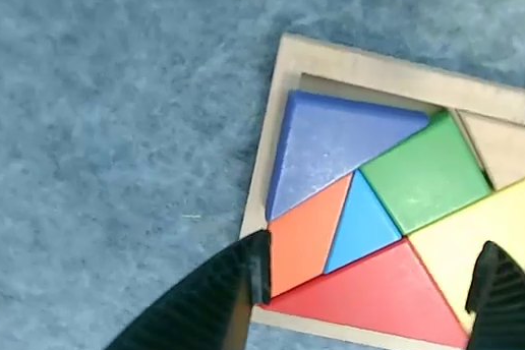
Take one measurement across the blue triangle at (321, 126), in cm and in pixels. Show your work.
Physical size ≈ 3.3 cm
Endpoints: (300, 91), (350, 172)
Size in the image = √((350 - 300)² + (172 - 91)²) = 95 px
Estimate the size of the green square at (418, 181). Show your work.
Physical size ≈ 3.6 cm
Endpoints: (383, 203), (470, 149)
Size in the image = √((470 - 383)² + (203 - 149)²) = 102 px
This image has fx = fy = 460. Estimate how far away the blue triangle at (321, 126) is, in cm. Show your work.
Distance = focal length × physical size / size in the image = 460 × 3.3 / 95 = 16.0 cm
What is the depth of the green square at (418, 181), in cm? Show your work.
Distance = focal length × physical size / size in the image = 460 × 3.6 / 102 = 16.2 cm
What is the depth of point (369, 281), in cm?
18.3
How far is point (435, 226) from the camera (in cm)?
17.1
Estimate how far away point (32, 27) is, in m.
0.15
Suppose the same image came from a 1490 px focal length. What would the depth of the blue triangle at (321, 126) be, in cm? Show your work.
Distance = focal length × physical size / size in the image = 1490 × 3.3 / 95 = 51.8 cm
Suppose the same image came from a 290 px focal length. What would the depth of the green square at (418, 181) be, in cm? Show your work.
Distance = focal length × physical size / size in the image = 290 × 3.6 / 102 = 10.2 cm
